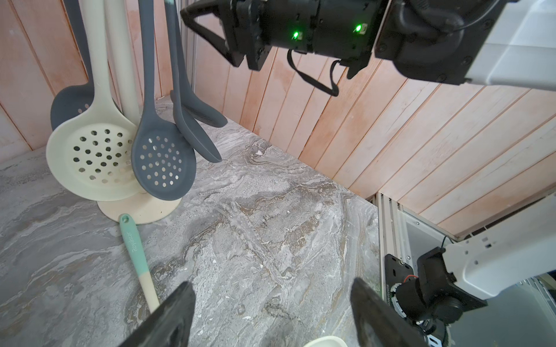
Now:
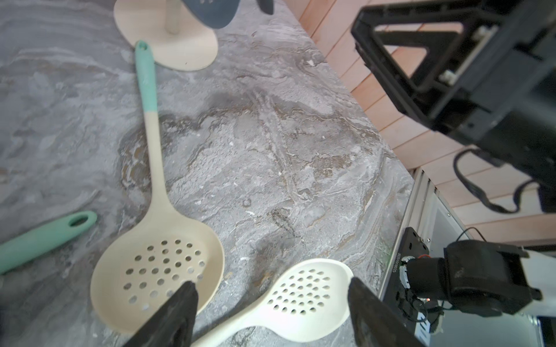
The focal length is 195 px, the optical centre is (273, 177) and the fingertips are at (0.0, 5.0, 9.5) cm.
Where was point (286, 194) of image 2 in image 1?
[272, 282]
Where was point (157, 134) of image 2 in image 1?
[152, 287]
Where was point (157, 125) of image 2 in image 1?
[150, 279]
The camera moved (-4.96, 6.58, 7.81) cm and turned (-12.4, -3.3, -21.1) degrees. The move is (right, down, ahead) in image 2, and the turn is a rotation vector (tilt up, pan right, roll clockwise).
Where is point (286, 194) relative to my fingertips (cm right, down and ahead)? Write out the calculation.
Match in image 1: (272, 282)
Lens distortion: small, but non-square pixels can throw off triangulation
Estimated depth ≈ 30.0 cm
Right of the camera ≈ 2.1 cm
Down from the camera ≈ 2.5 cm
Offset = (right, down, depth) − fingertips = (2.1, 2.5, 30.0) − (0.0, 5.0, 9.5) = (2.1, -2.5, 20.5) cm
Between the fingers? no
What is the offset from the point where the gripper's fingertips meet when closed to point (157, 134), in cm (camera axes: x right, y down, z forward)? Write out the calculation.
Match in image 1: (152, 287)
Lens distortion: small, but non-square pixels can throw off triangulation
Estimated depth ≈ 22.2 cm
Right of the camera ≈ -13.1 cm
Down from the camera ≈ -4.6 cm
Offset = (right, down, depth) − fingertips = (-13.1, -4.6, 22.2) − (0.0, 5.0, 9.5) = (-13.1, -9.6, 12.7) cm
Between the fingers? no
